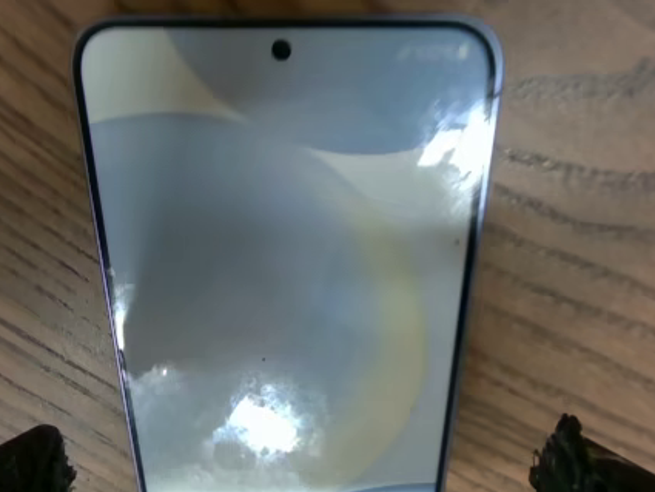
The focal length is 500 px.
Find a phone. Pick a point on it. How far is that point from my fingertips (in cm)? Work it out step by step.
Where the fingertips would meet: pixel (308, 455), depth ~ 9.5 cm
Phone: pixel (288, 136), depth ~ 9.2 cm
Forward = object depth - fingertip depth = 9.2 - 9.5 = -0.3 cm
Right of the fingertips ~ -0.3 cm
Down from the fingertips ~ -6.0 cm
Straight-line distance = sqrt(forward**2 + right**2 + down**2) = sqrt((-0.3)**2 + (-0.3)**2 + (-6.0)**2) = 6.0 cm
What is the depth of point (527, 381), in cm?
12.0
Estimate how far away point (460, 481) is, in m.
0.132
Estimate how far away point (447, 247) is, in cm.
9.9
